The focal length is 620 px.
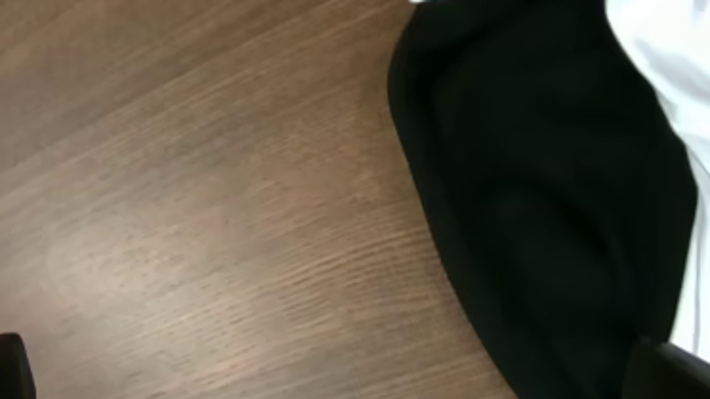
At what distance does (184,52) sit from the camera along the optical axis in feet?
1.016

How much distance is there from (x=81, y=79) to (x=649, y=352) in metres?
0.317

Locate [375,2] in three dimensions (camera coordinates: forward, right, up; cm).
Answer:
(27.8, 0.9, 9.1)

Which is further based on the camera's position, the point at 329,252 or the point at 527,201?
the point at 329,252

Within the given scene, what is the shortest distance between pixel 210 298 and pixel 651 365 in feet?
0.805

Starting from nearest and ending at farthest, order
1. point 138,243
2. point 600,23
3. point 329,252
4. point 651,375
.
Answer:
point 651,375 → point 600,23 → point 329,252 → point 138,243

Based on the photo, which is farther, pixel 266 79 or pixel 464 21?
pixel 266 79

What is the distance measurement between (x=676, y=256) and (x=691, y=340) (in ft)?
0.108

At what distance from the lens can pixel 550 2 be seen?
0.765 feet

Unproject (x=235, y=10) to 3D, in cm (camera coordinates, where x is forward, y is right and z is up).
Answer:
(30.0, -5.9, 9.4)

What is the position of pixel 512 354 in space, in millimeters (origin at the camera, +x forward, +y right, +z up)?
(246, 61, -59)

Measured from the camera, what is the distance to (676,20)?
22.2cm

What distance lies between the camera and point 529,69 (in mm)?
239

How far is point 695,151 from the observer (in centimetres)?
23.0

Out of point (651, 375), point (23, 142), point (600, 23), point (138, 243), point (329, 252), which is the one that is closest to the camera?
point (651, 375)

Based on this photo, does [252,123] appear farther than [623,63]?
Yes

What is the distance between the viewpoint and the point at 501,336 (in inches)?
9.68

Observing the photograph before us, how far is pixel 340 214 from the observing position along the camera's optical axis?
286 mm

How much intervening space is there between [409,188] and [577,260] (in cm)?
7.6

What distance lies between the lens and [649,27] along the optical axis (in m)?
0.223

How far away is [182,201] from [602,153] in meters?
0.197

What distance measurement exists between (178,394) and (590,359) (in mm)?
194

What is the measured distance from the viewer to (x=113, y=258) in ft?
1.067
